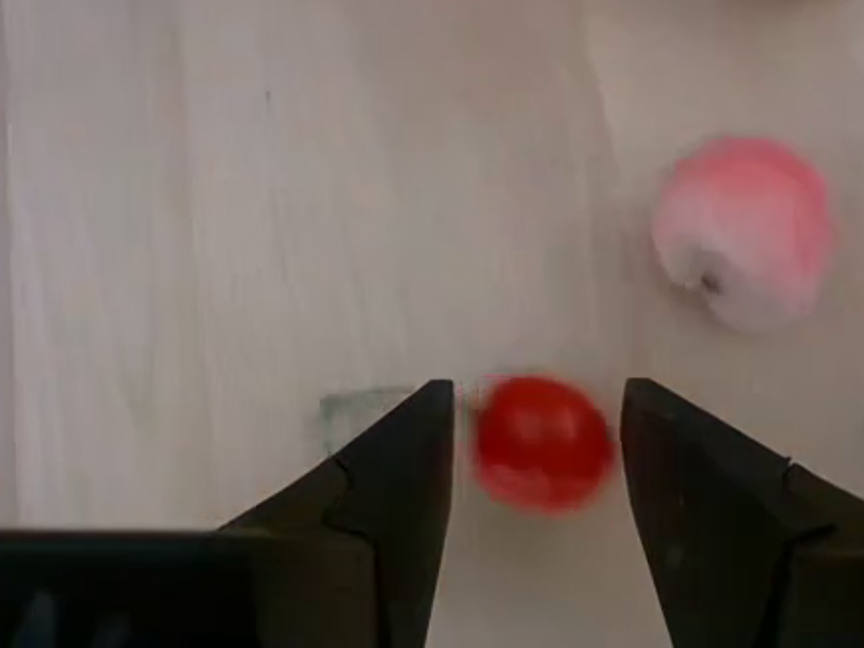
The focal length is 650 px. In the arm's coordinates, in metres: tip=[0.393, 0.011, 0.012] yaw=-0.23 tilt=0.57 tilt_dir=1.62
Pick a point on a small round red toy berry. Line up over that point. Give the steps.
Small round red toy berry: pixel (543, 444)
Going straight down, the gripper lands at: (544, 409)
Offset right in the picture ≈ 0.000 m
Offset up in the picture ≈ -0.006 m
Picture right, in the arm's axes = (cos(yaw), sin(yaw)) = (cos(-0.23), sin(-0.23)) = (0.974, -0.228)
Picture up, in the arm's axes = (-sin(yaw), cos(yaw)) = (0.228, 0.974)
Move = offset right × picture right + offset up × picture up = 0.000 × (0.974, -0.228) + (-0.006) × (0.228, 0.974) = (-0.001, -0.006) m
New position = tip + move = (0.393, 0.011) + (-0.001, -0.006) = (0.392, 0.005) m
Length of the move = √((-0.001)² + (-0.006)²) = 0.006 m
Already lined up (within 0.02 m)? 0.006 < 0.02, so yes
